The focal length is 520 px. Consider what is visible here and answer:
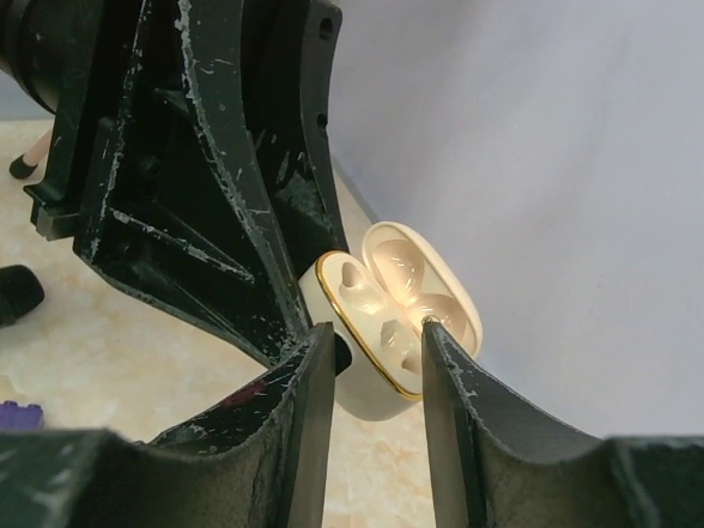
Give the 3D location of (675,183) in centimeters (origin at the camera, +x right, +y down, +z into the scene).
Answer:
(30.1, -7.5, 45.5)

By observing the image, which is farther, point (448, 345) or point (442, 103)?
point (442, 103)

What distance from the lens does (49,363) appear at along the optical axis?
46.6 centimetres

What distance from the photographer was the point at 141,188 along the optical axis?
0.536 ft

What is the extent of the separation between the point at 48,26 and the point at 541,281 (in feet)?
1.762

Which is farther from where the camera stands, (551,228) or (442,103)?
(442,103)

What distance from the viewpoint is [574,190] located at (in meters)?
0.536

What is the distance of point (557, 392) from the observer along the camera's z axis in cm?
60.8

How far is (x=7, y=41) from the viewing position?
0.175 metres

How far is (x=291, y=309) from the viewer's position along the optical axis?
15.5 centimetres

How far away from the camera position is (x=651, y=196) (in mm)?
475

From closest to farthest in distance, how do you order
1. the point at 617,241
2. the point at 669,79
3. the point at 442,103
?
the point at 669,79, the point at 617,241, the point at 442,103

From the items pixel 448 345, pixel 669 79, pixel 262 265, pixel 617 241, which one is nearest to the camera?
pixel 448 345

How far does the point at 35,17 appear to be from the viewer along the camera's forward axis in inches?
6.67

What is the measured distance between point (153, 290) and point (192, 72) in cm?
7.0

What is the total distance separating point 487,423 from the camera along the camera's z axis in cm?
7.8

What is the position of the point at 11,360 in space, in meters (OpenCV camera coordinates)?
(-0.286, 0.082, 0.456)

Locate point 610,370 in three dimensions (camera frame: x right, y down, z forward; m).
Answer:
(0.285, 0.118, 0.549)

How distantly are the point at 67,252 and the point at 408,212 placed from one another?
0.418 metres

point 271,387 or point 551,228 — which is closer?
point 271,387

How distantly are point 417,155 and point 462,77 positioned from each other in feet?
0.402

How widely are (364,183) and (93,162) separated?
64.8 centimetres

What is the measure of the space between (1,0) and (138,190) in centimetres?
7.7
